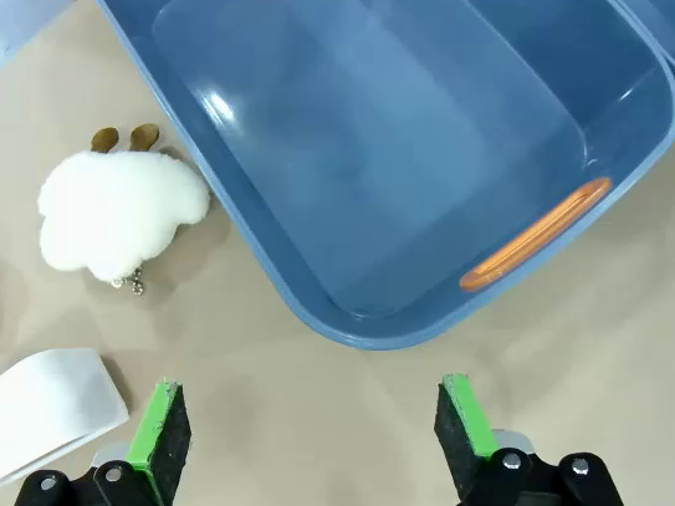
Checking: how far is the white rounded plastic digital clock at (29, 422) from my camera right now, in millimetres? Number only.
172
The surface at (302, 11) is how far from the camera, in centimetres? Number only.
26.5
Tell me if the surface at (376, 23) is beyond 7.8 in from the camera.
yes
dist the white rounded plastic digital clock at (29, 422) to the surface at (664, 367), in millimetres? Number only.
362
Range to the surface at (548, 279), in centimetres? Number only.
23.9
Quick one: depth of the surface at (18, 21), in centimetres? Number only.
139.6
